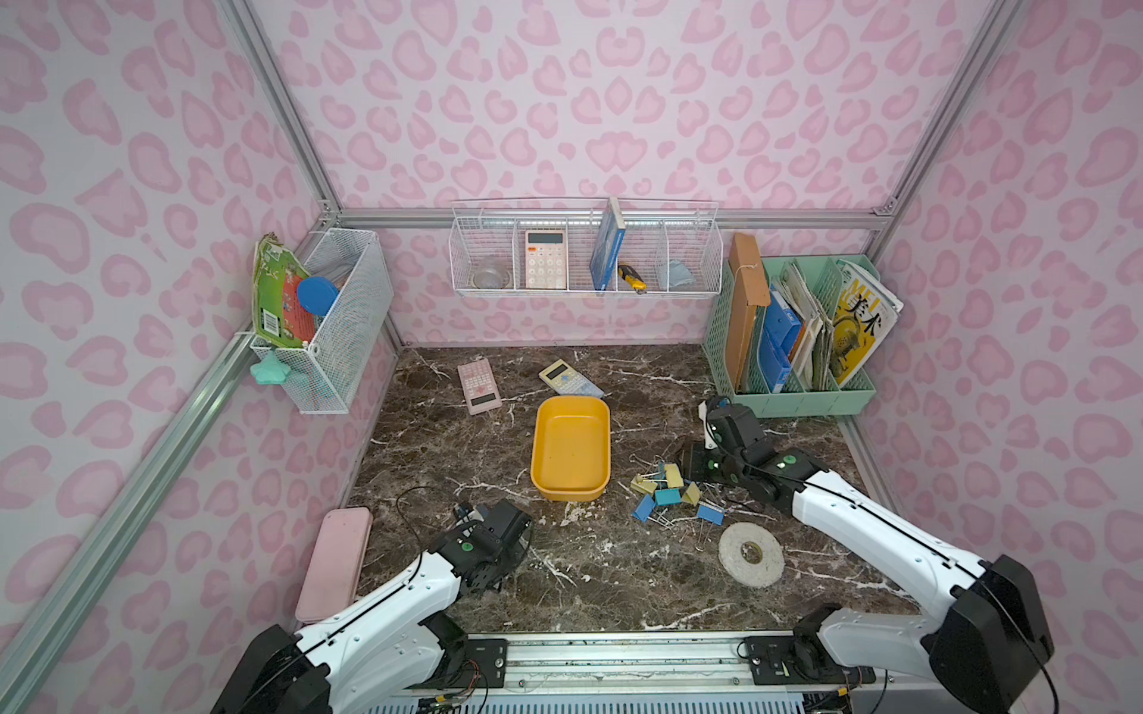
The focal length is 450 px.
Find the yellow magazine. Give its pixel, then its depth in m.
(867, 309), 0.990 m
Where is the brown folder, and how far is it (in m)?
(748, 290), 0.855 m
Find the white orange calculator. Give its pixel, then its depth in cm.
(545, 263), 96.3 cm
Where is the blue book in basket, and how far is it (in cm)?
(608, 244), 88.8 cm
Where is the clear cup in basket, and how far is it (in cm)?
(485, 279), 98.0 cm
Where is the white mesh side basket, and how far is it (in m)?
(358, 263), 0.837 m
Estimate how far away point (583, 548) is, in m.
0.877
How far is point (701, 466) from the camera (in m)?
0.739
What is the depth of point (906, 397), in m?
0.967
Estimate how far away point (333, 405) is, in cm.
80.5
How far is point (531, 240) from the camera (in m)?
0.963
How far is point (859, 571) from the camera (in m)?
0.843
